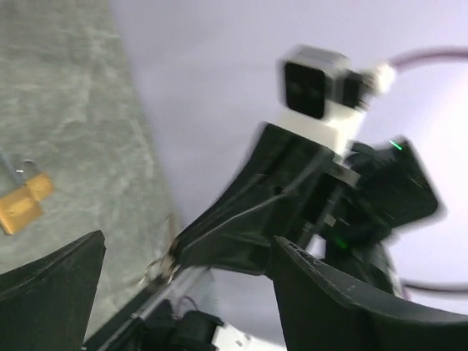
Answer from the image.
How far is the fingertip position from the padlock at (16, 209)? -> 13.6 inches
